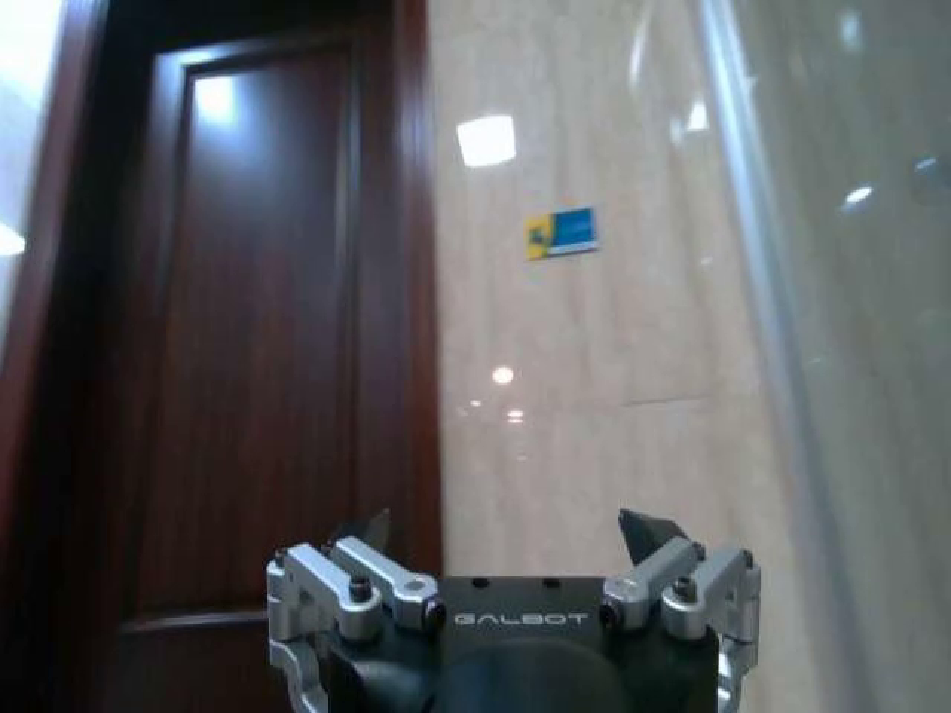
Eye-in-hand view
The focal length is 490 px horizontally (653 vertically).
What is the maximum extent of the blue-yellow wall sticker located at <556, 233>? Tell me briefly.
Around 4.5 inches, longest side.

